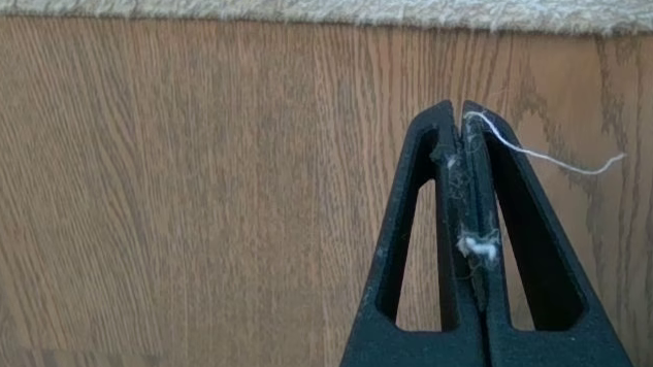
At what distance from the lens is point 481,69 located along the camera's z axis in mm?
428

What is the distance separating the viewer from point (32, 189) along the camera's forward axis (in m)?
0.518

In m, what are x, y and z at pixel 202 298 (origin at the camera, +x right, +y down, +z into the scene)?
(-0.096, 0.091, 0.542)

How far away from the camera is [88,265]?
543 millimetres

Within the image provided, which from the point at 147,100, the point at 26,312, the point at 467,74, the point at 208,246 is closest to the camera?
the point at 467,74

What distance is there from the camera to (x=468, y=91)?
0.436 m

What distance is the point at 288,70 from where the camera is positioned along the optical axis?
0.446 meters

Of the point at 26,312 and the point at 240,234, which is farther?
the point at 26,312

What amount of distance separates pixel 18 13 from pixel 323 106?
0.683 feet

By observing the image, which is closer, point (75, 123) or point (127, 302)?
point (75, 123)

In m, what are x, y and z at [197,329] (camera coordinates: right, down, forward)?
(-0.103, 0.118, 0.556)

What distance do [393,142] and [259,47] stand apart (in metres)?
0.110

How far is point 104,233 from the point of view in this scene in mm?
526

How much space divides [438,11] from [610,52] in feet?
0.390

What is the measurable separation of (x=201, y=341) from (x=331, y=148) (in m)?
0.208

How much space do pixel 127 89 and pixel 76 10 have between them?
0.059 m

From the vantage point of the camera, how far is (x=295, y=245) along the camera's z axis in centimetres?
50.7

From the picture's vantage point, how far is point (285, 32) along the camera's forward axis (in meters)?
0.434

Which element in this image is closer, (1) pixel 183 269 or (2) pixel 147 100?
(2) pixel 147 100

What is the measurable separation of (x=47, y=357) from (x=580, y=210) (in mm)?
455

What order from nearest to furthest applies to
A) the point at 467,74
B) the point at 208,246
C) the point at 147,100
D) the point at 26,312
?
the point at 467,74
the point at 147,100
the point at 208,246
the point at 26,312

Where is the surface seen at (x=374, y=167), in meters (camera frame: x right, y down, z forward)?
(0.035, -0.011, 0.469)

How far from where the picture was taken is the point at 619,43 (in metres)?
0.407
